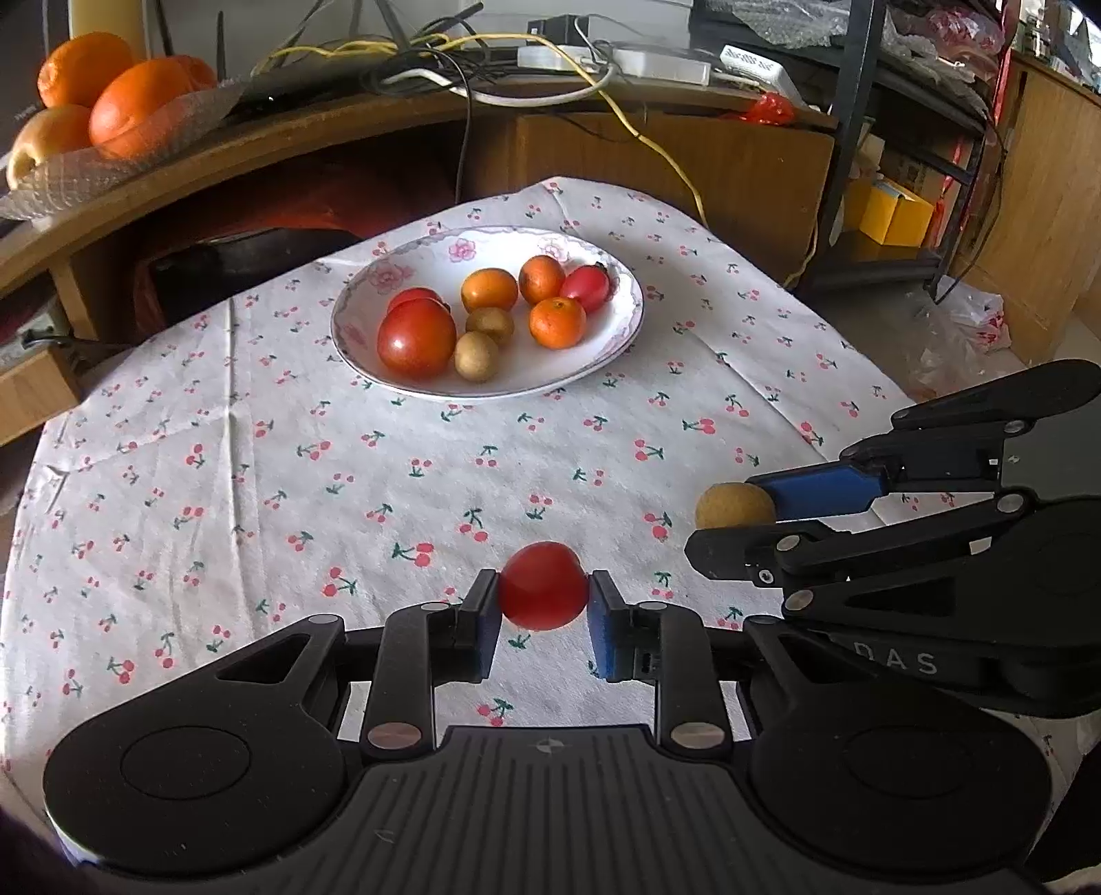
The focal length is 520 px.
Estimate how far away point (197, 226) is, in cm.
35.0
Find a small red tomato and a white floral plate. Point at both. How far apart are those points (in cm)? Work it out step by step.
Small red tomato: at (543, 586), depth ≈ 14.2 cm
White floral plate: at (522, 365), depth ≈ 28.4 cm
Offset across the image ≈ 9.1 cm
Depth offset = 28.4 − 14.2 = 14.2 cm
Distance = √(offset across the image² + depth offset²) = √(9.1² + 14.2²) = 16.9 cm
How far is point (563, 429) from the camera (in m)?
0.265
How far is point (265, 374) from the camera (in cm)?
29.1
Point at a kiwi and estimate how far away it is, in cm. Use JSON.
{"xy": [733, 505], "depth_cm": 16.5}
